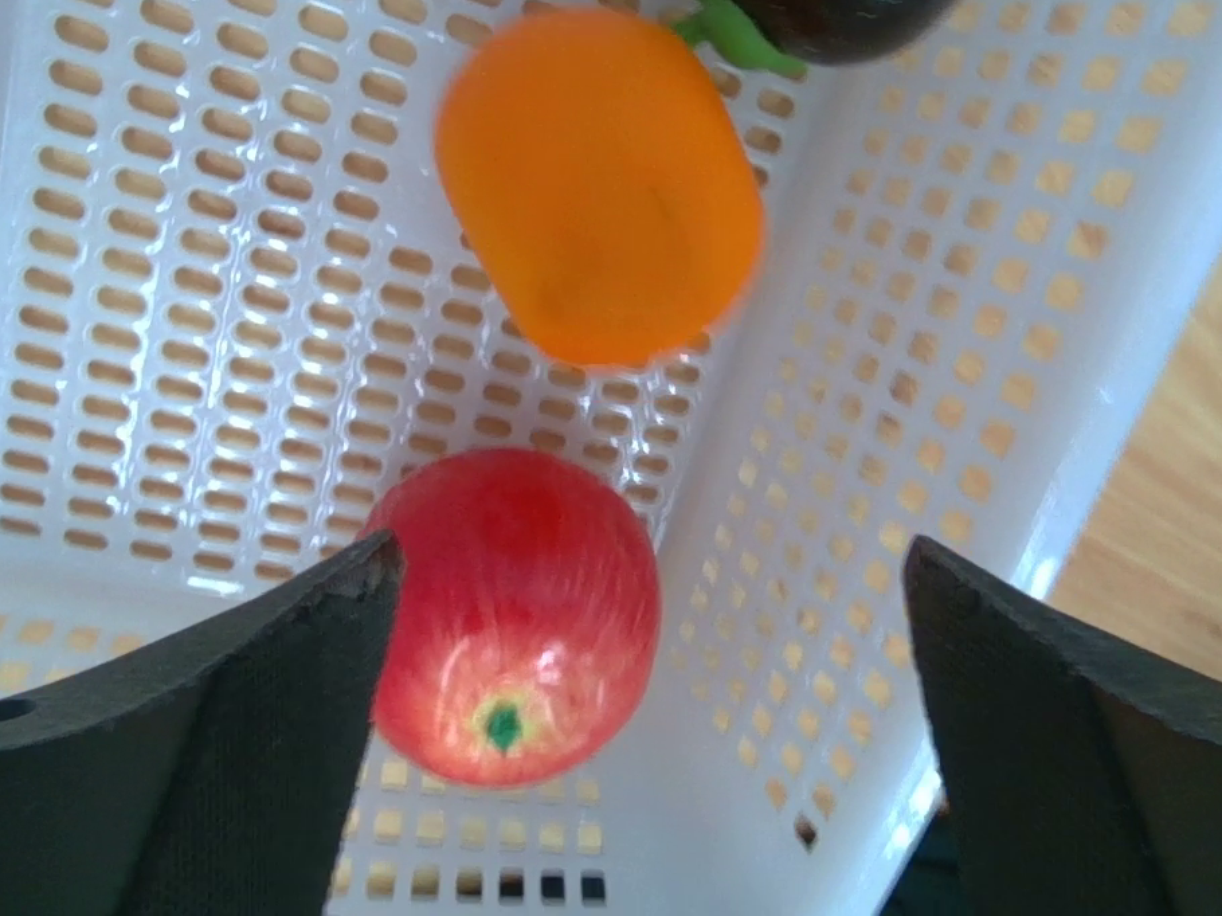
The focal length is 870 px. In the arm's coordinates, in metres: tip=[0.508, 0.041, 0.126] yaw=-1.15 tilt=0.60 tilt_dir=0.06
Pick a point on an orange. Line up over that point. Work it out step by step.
Orange: pixel (599, 186)
Spot straight below the gripper: (569, 396)
Gap right in the image ≈ -0.001 m
Gap up in the image ≈ 0.059 m
Image right, in the arm's axes = (cos(yaw), sin(yaw)) = (cos(-1.15), sin(-1.15)) = (0.408, -0.913)
Image up, in the arm's axes = (-sin(yaw), cos(yaw)) = (0.913, 0.408)
Move = gap right × image right + gap up × image up = -0.001 × (0.408, -0.913) + 0.059 × (0.913, 0.408) = (0.053, 0.025) m
Target = tip + move = (0.508, 0.041) + (0.053, 0.025) = (0.561, 0.066) m
Length of the move = √(0.053² + 0.025²) = 0.059 m
Lined up before moving (within 0.02 m)? 0.059 ≥ 0.02, so no
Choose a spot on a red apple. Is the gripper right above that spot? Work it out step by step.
Red apple: pixel (528, 622)
Spot straight below the gripper: (569, 396)
Gap right in the image ≈ -0.018 m
Gap up in the image ≈ -0.033 m
Image right, in the arm's axes = (cos(yaw), sin(yaw)) = (cos(-1.15), sin(-1.15)) = (0.408, -0.913)
Image up, in the arm's axes = (-sin(yaw), cos(yaw)) = (0.913, 0.408)
Move = gap right × image right + gap up × image up = -0.018 × (0.408, -0.913) + (-0.033) × (0.913, 0.408) = (-0.037, 0.003) m
Target = tip + move = (0.508, 0.041) + (-0.037, 0.003) = (0.471, 0.044) m
Length of the move = √((-0.037)² + 0.003²) = 0.037 m
Lined up (within 0.02 m)? 0.037 ≥ 0.02, so no
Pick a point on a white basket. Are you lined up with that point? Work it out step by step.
White basket: pixel (145, 320)
Spot straight below the gripper: (569, 396)
Gap right in the image ≈ -0.104 m
Gap up in the image ≈ 0.025 m
Image right, in the arm's axes = (cos(yaw), sin(yaw)) = (cos(-1.15), sin(-1.15)) = (0.408, -0.913)
Image up, in the arm's axes = (-sin(yaw), cos(yaw)) = (0.913, 0.408)
Move = gap right × image right + gap up × image up = -0.104 × (0.408, -0.913) + 0.025 × (0.913, 0.408) = (-0.020, 0.105) m
Target = tip + move = (0.508, 0.041) + (-0.020, 0.105) = (0.488, 0.146) m
Length of the move = √((-0.020)² + 0.105²) = 0.107 m
Lined up (within 0.02 m)? 0.107 ≥ 0.02, so no
